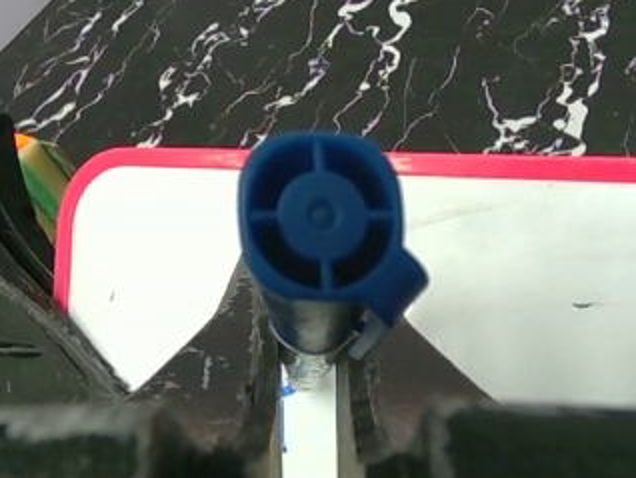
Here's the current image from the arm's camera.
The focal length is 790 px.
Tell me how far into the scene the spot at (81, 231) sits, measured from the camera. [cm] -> About 25.0 cm
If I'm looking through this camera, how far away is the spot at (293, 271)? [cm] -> About 6.5 cm
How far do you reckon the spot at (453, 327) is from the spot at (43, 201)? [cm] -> About 34.4 cm
